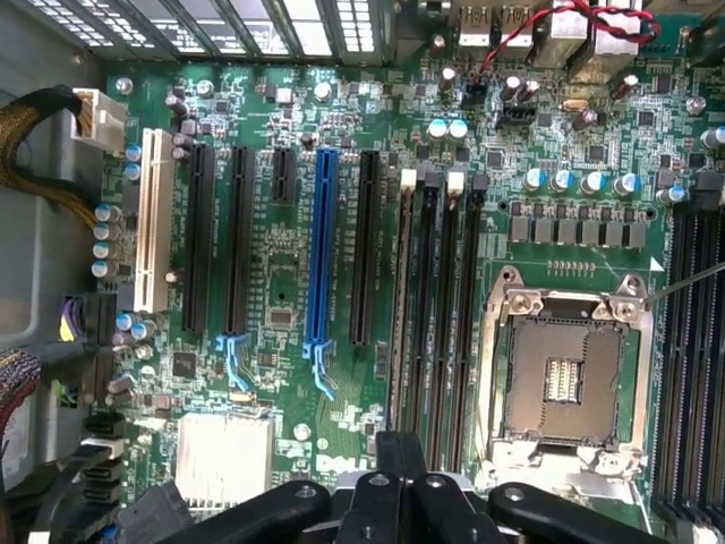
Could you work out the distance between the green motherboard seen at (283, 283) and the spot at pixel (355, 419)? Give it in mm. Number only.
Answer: 75
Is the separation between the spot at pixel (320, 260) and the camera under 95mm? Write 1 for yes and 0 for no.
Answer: 0
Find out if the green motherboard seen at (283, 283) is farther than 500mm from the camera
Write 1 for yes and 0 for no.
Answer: 0
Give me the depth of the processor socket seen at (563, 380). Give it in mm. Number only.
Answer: 208
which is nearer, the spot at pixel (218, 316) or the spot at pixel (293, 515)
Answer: spot at pixel (293, 515)
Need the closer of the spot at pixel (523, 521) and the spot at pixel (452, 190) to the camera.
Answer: spot at pixel (523, 521)
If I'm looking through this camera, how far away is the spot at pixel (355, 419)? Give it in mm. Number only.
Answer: 217
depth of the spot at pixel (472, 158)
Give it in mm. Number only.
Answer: 210
